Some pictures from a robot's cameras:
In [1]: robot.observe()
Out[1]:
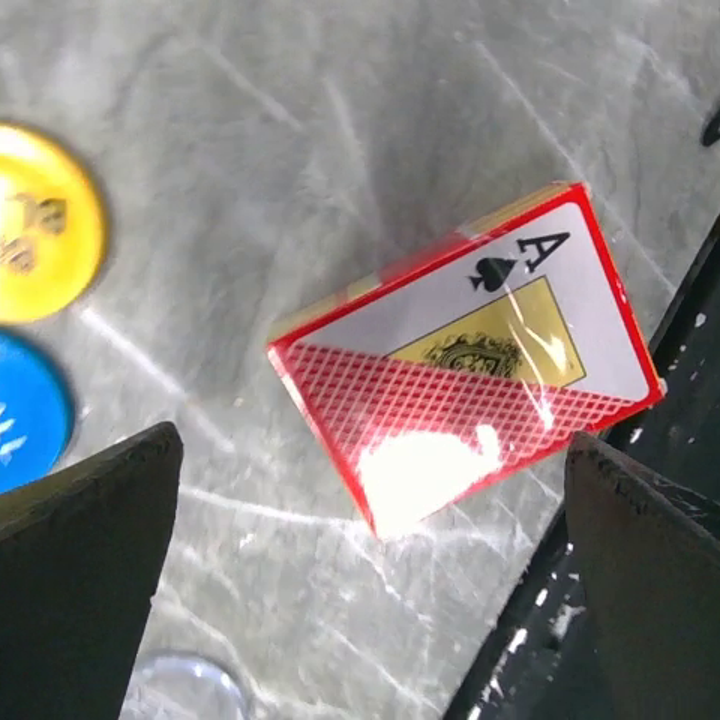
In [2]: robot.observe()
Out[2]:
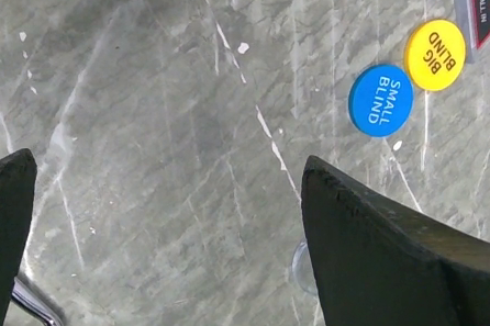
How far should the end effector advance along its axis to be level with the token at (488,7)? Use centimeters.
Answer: 18.6
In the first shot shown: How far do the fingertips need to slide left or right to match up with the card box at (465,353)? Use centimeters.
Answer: 2.3 right
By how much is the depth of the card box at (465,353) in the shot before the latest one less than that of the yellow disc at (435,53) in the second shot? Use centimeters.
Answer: 15.9
